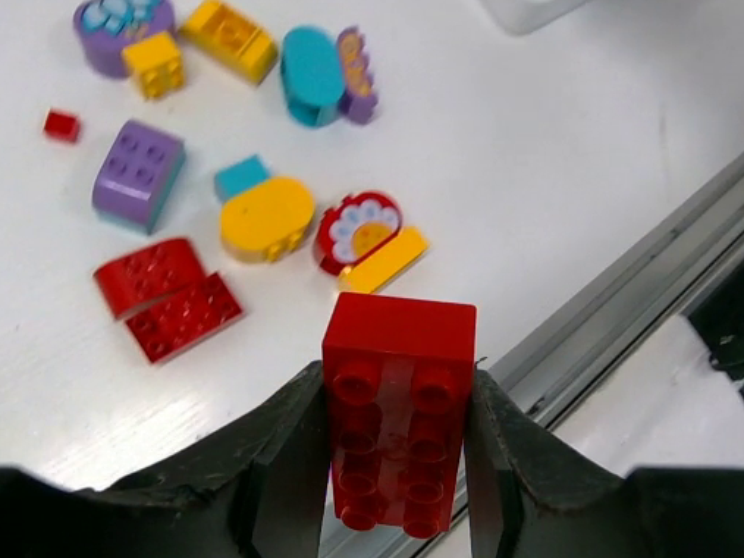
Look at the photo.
If a pointer moved straight across the picture from left to right, would it pass the red flower disc before the yellow brick at (231, 38)?
a) no b) yes
Answer: a)
Panning which way, left or right, would carry the yellow brick at (231, 38) out of view before it ever reaches the centre?
a) right b) left
Answer: a)
Which side edge, left or right, would the small yellow cube at (151, 62) leave the frame through if it took the longest horizontal path out?
a) left b) right
Answer: b)
